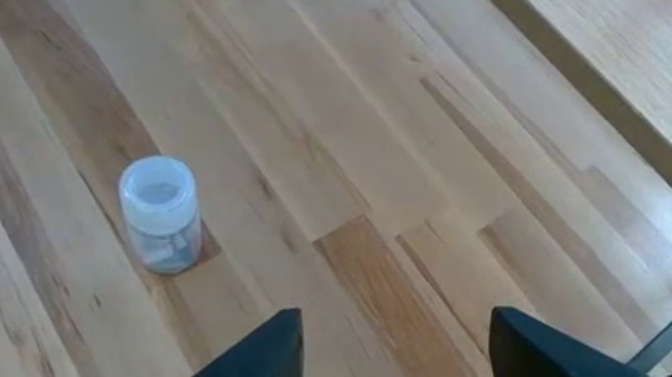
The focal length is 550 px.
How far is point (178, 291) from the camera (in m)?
0.277
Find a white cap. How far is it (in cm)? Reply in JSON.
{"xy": [157, 191], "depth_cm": 23.9}
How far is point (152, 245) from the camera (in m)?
0.255
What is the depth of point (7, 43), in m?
0.323
